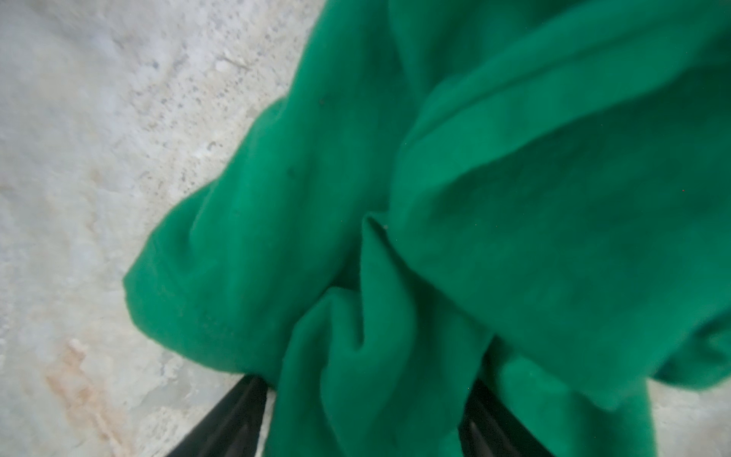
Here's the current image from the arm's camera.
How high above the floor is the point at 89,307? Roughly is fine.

0 cm

